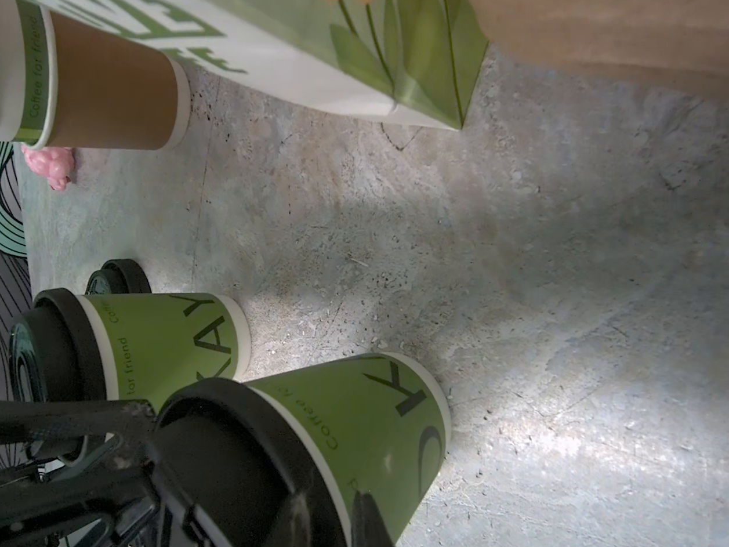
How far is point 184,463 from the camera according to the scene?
0.313 ft

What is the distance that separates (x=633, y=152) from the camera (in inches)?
5.70

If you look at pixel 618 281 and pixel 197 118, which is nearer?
pixel 618 281

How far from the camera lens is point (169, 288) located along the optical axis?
322 mm

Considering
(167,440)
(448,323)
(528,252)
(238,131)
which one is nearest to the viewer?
(167,440)

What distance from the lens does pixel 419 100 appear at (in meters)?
0.139

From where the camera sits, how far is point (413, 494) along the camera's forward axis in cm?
14.4

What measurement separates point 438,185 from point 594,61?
0.089 m

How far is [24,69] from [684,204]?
0.297 meters

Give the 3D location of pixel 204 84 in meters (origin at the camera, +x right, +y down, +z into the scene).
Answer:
(-0.114, -0.125, 0.274)

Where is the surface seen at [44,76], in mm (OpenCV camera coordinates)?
(-174, -99, 200)

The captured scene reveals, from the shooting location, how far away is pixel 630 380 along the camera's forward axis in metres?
0.149

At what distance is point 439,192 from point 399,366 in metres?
0.076

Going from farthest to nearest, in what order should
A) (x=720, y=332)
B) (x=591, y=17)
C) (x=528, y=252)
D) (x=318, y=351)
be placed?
(x=318, y=351)
(x=528, y=252)
(x=720, y=332)
(x=591, y=17)

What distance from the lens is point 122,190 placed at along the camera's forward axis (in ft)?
1.166

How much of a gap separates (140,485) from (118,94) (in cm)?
22.9

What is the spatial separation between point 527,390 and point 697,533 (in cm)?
6.5

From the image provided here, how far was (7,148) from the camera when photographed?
567 millimetres

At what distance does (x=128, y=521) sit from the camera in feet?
0.343

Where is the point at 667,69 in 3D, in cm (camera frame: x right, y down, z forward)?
(6.2, -3.9, 8.9)

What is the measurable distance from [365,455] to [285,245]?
147mm

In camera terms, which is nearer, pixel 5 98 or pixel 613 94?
pixel 613 94

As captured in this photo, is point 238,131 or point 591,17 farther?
point 238,131
